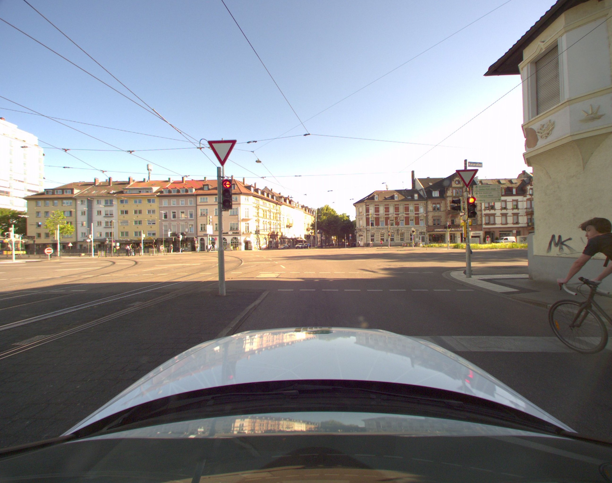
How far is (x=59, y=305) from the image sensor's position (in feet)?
17.8

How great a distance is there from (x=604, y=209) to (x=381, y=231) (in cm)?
5275

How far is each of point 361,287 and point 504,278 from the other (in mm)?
5363

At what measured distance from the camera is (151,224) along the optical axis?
192 ft

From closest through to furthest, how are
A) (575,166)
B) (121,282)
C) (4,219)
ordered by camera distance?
(575,166), (121,282), (4,219)

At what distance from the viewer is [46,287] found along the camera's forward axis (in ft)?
26.3

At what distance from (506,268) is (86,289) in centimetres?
1670

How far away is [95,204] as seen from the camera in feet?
193

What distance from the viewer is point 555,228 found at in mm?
6871

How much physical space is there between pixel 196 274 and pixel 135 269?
5852 millimetres

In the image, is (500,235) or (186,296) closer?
(186,296)

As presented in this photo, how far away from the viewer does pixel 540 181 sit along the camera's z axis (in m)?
7.30

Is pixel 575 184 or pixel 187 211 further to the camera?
pixel 187 211

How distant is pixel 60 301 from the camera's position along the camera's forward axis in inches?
231

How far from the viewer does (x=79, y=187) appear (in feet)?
206

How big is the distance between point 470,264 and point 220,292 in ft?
44.5

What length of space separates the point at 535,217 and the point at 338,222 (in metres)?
61.6

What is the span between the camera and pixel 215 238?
57526 millimetres

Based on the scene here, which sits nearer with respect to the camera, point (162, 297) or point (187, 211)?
point (162, 297)

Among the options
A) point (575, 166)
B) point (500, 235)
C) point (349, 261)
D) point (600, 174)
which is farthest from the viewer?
point (500, 235)

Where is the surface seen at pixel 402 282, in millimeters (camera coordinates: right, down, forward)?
(3318, 1505, 8198)

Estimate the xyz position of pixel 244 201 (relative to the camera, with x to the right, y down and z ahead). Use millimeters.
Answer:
(-16730, -9642, 58515)

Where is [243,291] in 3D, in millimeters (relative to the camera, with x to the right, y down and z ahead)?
(-1958, 1490, 6725)
